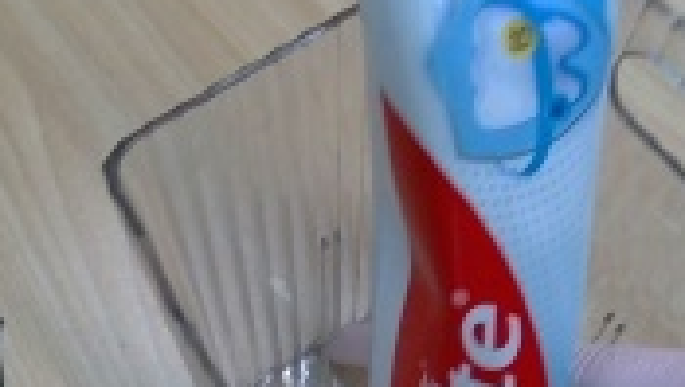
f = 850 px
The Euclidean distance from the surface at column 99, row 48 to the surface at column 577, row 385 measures 0.208 m.
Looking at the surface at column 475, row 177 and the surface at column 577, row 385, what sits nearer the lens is the surface at column 475, row 177.
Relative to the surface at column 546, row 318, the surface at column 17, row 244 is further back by 0.113 m.
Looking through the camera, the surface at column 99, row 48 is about 0.295 m away.
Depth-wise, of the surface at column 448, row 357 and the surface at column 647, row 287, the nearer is the surface at column 448, row 357.
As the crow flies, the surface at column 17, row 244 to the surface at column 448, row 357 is 0.162 m.
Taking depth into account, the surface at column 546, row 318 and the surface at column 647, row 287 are 0.047 m apart.
